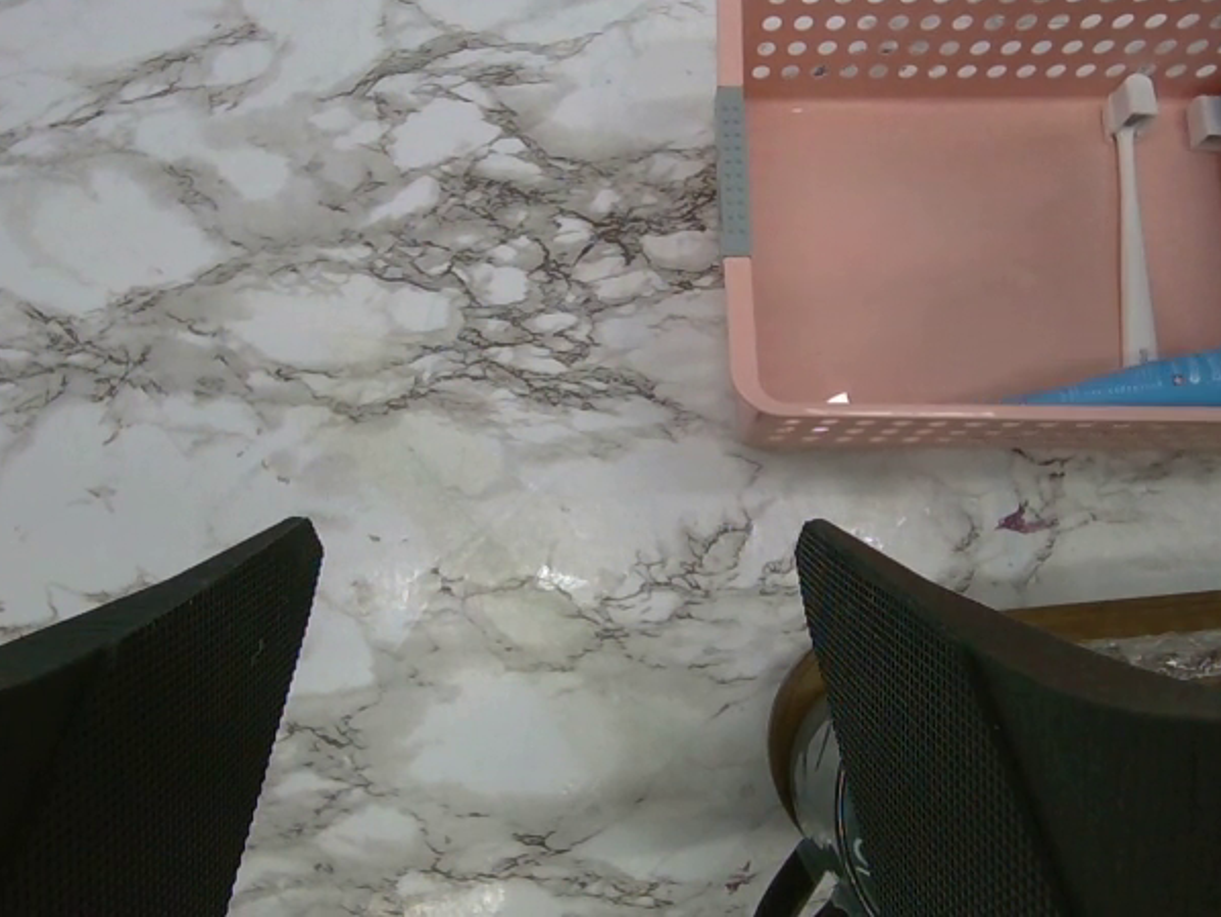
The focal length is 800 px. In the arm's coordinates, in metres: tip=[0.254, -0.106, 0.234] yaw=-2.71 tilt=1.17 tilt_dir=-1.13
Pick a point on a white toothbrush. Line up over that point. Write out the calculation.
White toothbrush: pixel (1132, 105)
Spot straight below the gripper: (588, 624)
Error right in the image: about 0.275 m
Error up in the image: about 0.253 m
Image right, in the arm's axes = (cos(yaw), sin(yaw)) = (cos(-2.71), sin(-2.71)) = (-0.908, -0.418)
Image up, in the arm's axes = (-sin(yaw), cos(yaw)) = (0.418, -0.908)
Move = error right * image right + error up * image up = 0.275 * (-0.908, -0.418) + 0.253 * (0.418, -0.908) = (-0.144, -0.345) m
New position = tip + move = (0.254, -0.106) + (-0.144, -0.345) = (0.110, -0.451) m
Length of the move = sqrt((-0.144)^2 + (-0.345)^2) = 0.374 m
Lined up already (within 0.02 m)? 0.374 >= 0.02, so no
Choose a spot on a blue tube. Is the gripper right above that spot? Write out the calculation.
Blue tube: pixel (1195, 380)
Spot straight below the gripper: (588, 624)
Error right in the image: about 0.261 m
Error up in the image: about 0.098 m
Image right, in the arm's axes = (cos(yaw), sin(yaw)) = (cos(-2.71), sin(-2.71)) = (-0.908, -0.418)
Image up, in the arm's axes = (-sin(yaw), cos(yaw)) = (0.418, -0.908)
Move = error right * image right + error up * image up = 0.261 * (-0.908, -0.418) + 0.098 * (0.418, -0.908) = (-0.196, -0.198) m
New position = tip + move = (0.254, -0.106) + (-0.196, -0.198) = (0.058, -0.304) m
Length of the move = sqrt((-0.196)^2 + (-0.198)^2) = 0.279 m
Lined up (within 0.02 m)? 0.279 >= 0.02, so no
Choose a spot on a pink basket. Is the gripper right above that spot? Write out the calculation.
Pink basket: pixel (919, 160)
Spot straight below the gripper: (588, 624)
Error right in the image: about 0.172 m
Error up in the image: about 0.235 m
Image right, in the arm's axes = (cos(yaw), sin(yaw)) = (cos(-2.71), sin(-2.71)) = (-0.908, -0.418)
Image up, in the arm's axes = (-sin(yaw), cos(yaw)) = (0.418, -0.908)
Move = error right * image right + error up * image up = 0.172 * (-0.908, -0.418) + 0.235 * (0.418, -0.908) = (-0.058, -0.285) m
New position = tip + move = (0.254, -0.106) + (-0.058, -0.285) = (0.196, -0.391) m
Length of the move = sqrt((-0.058)^2 + (-0.285)^2) = 0.291 m
Lined up (within 0.02 m)? 0.291 >= 0.02, so no
